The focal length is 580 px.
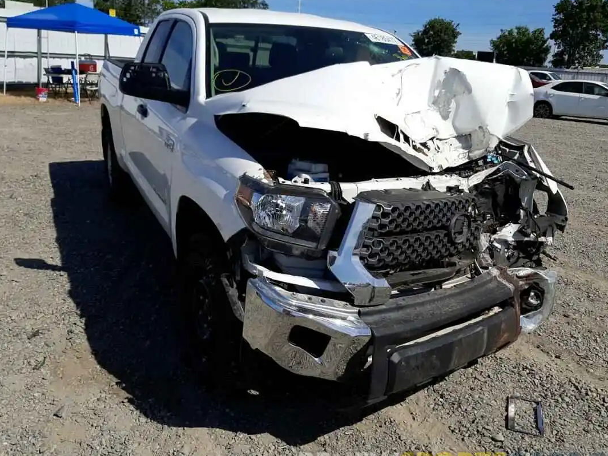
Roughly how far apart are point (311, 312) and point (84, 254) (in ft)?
10.4

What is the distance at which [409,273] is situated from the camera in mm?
2648

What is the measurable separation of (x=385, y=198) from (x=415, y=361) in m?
0.70

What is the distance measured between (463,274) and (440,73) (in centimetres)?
116

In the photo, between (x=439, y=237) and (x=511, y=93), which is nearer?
(x=439, y=237)

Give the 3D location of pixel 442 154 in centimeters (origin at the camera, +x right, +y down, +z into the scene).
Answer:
(75, -39, 312)

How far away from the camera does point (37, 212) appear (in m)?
5.96

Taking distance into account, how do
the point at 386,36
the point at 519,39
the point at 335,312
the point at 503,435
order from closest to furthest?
the point at 335,312, the point at 503,435, the point at 386,36, the point at 519,39

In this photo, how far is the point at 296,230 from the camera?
2512mm

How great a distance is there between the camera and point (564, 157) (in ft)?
35.5

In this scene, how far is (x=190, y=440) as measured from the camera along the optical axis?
2.78m

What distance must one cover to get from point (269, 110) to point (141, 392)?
5.35 ft

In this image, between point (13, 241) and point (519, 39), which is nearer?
point (13, 241)

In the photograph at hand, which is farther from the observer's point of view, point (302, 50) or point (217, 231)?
point (302, 50)

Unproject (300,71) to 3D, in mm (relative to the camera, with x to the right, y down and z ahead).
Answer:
(-26, -1035, 3838)

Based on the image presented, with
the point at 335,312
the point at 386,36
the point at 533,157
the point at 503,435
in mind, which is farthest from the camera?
the point at 386,36

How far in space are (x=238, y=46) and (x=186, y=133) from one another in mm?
860

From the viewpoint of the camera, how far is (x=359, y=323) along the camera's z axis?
235 cm

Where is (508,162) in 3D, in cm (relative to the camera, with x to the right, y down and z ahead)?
(118, -38, 335)

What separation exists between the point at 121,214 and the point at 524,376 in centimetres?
423

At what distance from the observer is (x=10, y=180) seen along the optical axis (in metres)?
7.23

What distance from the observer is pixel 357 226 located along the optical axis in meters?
2.46

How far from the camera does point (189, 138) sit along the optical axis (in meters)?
3.23
